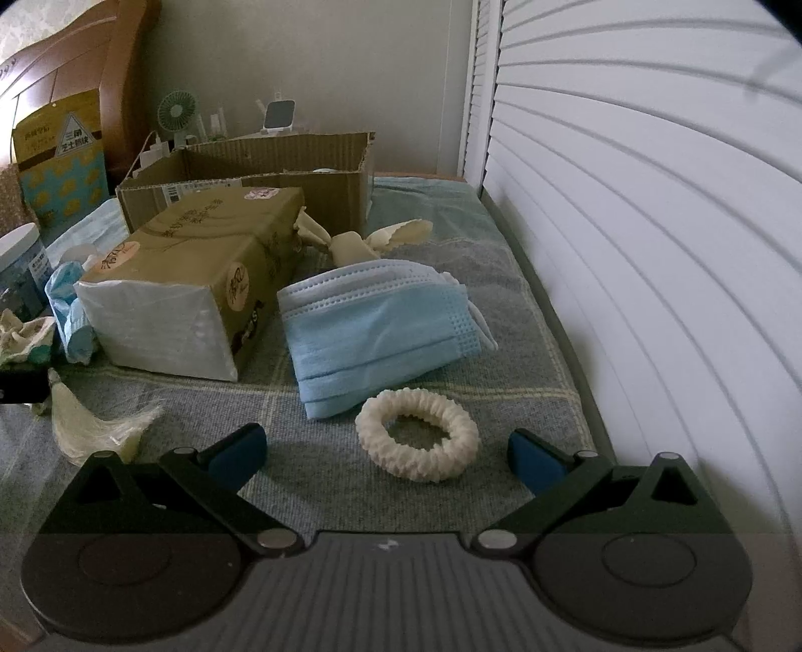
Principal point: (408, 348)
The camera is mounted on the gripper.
Q: camera frame is x right, y down, z forward. where is the white ribbed hair scrunchie, in inches?
A: [0.7, 1.7, 5.2]
